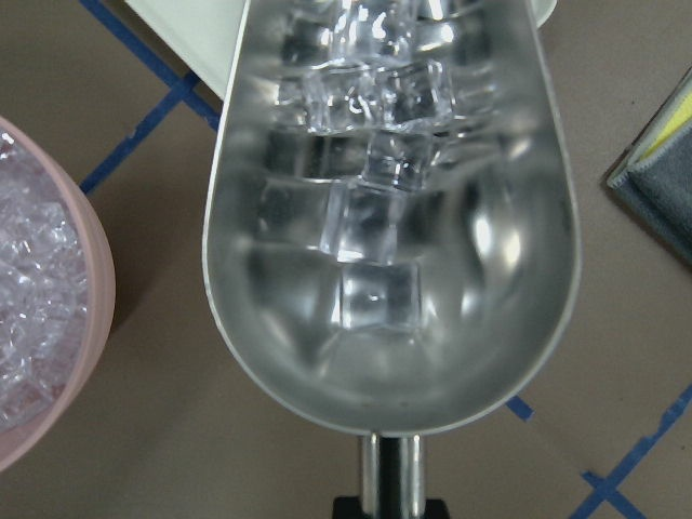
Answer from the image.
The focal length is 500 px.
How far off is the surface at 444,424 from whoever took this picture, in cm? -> The camera is 12.8 cm from the surface at 444,424.
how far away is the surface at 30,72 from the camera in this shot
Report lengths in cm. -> Roughly 33.2 cm from the viewpoint.
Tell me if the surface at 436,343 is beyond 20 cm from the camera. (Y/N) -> N
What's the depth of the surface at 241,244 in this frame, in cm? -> Close to 15.7 cm.
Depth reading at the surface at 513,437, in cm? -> It's roughly 34.0 cm from the lens.
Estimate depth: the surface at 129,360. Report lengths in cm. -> That's 33.3 cm.
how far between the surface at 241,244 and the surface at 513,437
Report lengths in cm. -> Close to 26.6 cm.
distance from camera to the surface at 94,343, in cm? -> It's 25.2 cm away.
